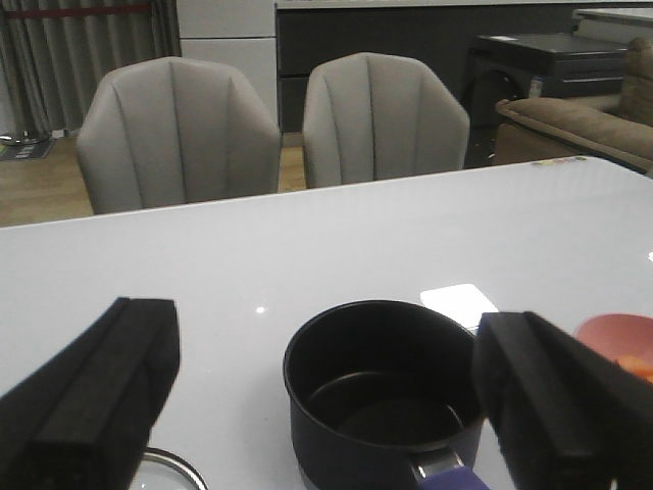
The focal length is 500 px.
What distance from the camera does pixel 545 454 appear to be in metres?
0.076

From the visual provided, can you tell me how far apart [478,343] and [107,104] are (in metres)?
1.167

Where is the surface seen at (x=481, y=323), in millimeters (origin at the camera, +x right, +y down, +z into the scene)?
(32, 21, 104)

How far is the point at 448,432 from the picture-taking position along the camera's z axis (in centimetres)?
42.5

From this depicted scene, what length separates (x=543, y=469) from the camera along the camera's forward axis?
77mm

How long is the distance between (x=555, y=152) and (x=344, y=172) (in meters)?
0.697

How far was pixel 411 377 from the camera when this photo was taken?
471 millimetres

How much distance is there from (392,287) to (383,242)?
0.116m

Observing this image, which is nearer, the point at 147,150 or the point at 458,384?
the point at 458,384

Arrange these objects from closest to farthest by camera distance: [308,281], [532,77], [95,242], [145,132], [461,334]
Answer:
[461,334] → [308,281] → [95,242] → [145,132] → [532,77]

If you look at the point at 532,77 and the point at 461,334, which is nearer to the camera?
the point at 461,334

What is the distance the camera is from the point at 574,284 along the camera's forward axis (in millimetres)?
651

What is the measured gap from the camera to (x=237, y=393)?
47.6 cm

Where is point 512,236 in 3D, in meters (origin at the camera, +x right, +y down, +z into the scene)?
(0.281, 0.021, 0.762)

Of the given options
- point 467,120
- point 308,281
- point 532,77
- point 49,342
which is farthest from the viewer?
point 532,77

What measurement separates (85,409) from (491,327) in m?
0.072

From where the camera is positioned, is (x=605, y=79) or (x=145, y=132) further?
(x=605, y=79)

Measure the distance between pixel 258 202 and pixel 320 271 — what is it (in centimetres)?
24.2

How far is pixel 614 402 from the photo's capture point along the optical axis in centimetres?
7.3

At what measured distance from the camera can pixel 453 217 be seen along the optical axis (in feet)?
2.676

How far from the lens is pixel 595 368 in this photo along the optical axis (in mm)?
81

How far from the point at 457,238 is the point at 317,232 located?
0.213 metres

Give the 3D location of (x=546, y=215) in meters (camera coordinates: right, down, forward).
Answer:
(0.358, -0.010, 0.825)
